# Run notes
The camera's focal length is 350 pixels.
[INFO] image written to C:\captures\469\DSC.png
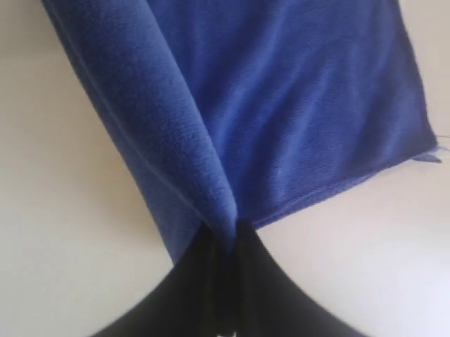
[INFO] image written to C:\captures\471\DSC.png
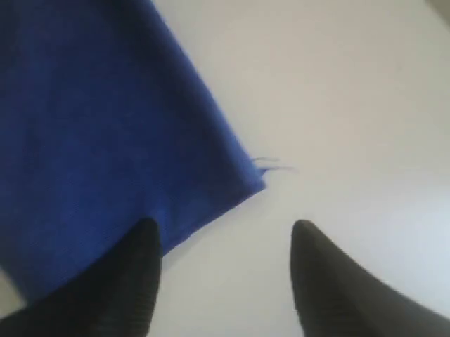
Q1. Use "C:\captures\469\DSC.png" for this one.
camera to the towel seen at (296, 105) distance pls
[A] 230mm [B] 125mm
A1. [A] 230mm

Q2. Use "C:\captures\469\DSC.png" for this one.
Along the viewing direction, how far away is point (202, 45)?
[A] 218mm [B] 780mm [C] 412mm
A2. [A] 218mm

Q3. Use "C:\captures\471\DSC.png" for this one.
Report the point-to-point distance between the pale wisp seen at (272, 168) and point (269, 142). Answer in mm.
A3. 19mm.

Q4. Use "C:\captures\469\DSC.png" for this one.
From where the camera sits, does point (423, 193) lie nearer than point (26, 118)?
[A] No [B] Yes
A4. [A] No

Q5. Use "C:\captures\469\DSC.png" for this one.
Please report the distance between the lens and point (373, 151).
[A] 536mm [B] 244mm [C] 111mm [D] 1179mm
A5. [B] 244mm

